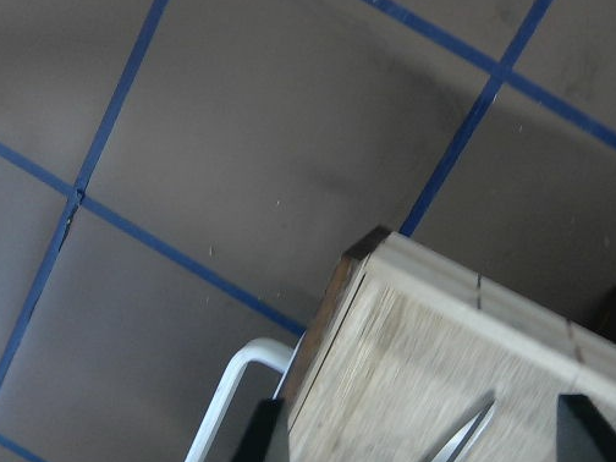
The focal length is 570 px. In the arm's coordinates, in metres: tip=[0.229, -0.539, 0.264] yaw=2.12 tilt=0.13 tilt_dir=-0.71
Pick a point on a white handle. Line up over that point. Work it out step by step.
White handle: at (262, 351)
Spot straight below the gripper: (433, 306)
Gap right in the picture ~ -0.090 m
Gap up in the picture ~ -0.033 m
Picture right, in the arm's axes = (cos(yaw), sin(yaw)) = (cos(2.12), sin(2.12)) = (-0.522, 0.853)
Picture up, in the arm's axes = (-sin(yaw), cos(yaw)) = (-0.853, -0.522)
Move = gap right * picture right + gap up * picture up = -0.090 * (-0.522, 0.853) + (-0.033) * (-0.853, -0.522) = (0.075, -0.060) m
Goal = tip + move = (0.229, -0.539) + (0.075, -0.060) = (0.304, -0.599) m
Distance to move = sqrt(0.075**2 + (-0.060)**2) = 0.096 m
Lined up before the move (within 0.02 m)? 0.096 >= 0.02, so no
